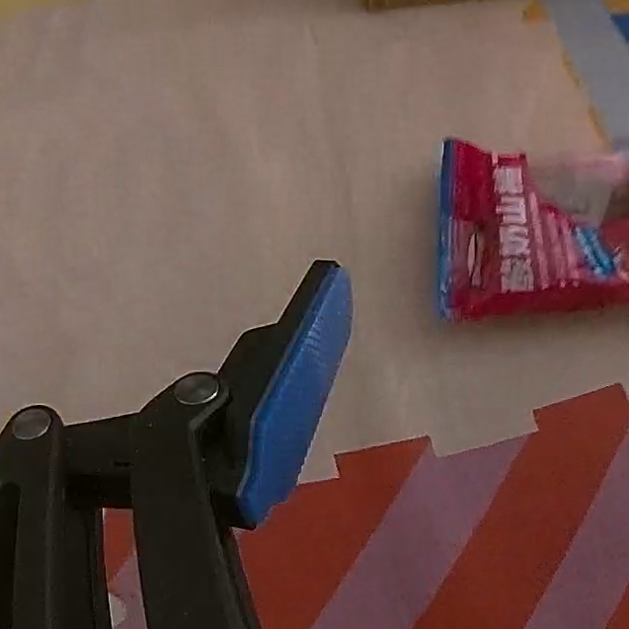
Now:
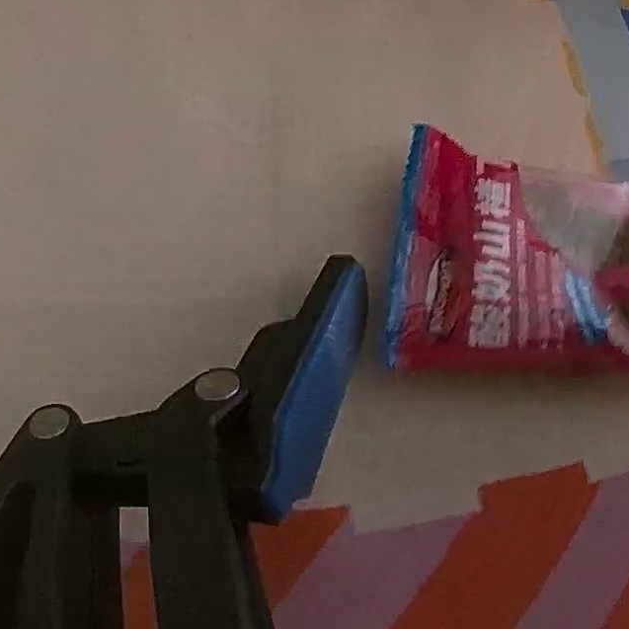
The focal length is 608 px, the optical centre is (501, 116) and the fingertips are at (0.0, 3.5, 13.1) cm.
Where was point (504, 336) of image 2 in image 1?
[529, 280]
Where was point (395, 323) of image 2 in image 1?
[446, 285]
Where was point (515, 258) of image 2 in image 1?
[531, 221]
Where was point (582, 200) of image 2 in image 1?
[587, 174]
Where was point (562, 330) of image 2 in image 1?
[576, 270]
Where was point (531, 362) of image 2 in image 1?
[560, 299]
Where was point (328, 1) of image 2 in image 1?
[362, 60]
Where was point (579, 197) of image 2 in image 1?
[584, 172]
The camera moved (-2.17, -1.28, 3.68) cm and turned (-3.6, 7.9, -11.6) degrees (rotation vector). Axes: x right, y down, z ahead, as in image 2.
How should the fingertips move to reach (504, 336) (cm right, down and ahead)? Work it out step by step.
Match in image 1: (529, 280)
Lens distortion: small
Without the rotation = (529, 280) rotated by (3.6, -7.9, 11.6) degrees = (416, 235)
Disparity in y = 235 − 336 = -101 px
Pixels from centre = 235 − 116 = 119 px
Depth = (focal length × move down − pixels from centre × move ahead) ÷ disparity = (608 × (-1.28) − 119 × 3.68) ÷ (-101) = (-778.24 − 437.92) ÷ (-101) = -1216.16 ÷ (-101) = 12.0 cm
Right of the camera ≈ 0.0 cm
Down from the camera ≈ 4.6 cm
From the fingertips = (right, down, depth) − fingertips = (0.0, 4.6, 12.0) − (0.0, 3.5, 13.1) = (0.0, 1.1, -1.1) cm
Is that point where the fingertips would close? yes
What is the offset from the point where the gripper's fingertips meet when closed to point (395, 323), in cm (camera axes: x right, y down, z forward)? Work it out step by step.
Match in image 1: (446, 285)
Lens distortion: small
Without the rotation = (446, 285) rotated by (3.6, -7.9, 11.6) degrees = (332, 225)
Disparity in y = 225 − 323 = -98 px
Pixels from centre = 225 − 116 = 109 px
Depth = (focal length × move down − pixels from centre × move ahead) ÷ disparity = (608 × (-1.28) − 109 × 3.68) ÷ (-98) = (-778.24 − 401.12) ÷ (-98) = -1179.36 ÷ (-98) = 12.0 cm
Right of the camera ≈ -2.2 cm
Down from the camera ≈ 4.3 cm
From the fingertips = (right, down, depth) − fingertips = (-2.2, 4.3, 12.0) − (0.0, 3.5, 13.1) = (-2.2, 0.8, -1.1) cm
Is that point where the fingertips would close? maybe
